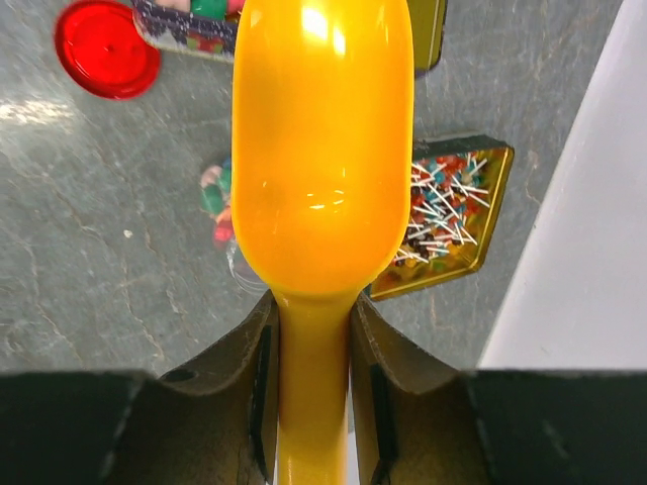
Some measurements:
**Please compare the spot at (479,234) and the orange scoop at (321,152) and say which is nearer to the camera.**
The orange scoop at (321,152) is closer.

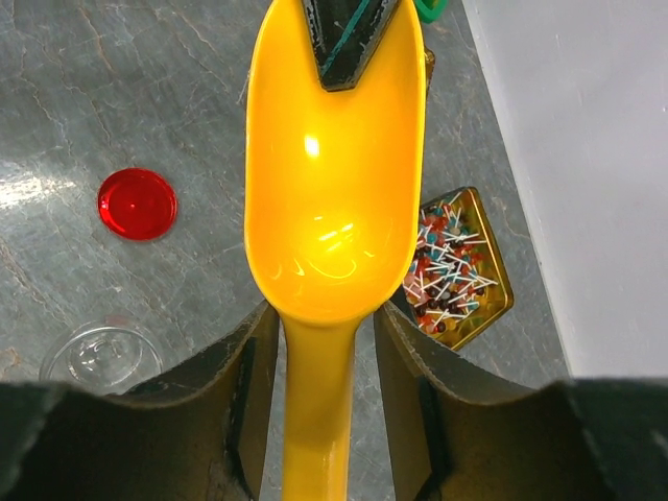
**Please compare the scoop at (333,209) and the lollipop tin at (458,269) and say which is nearer to the camera.**
The scoop is closer.

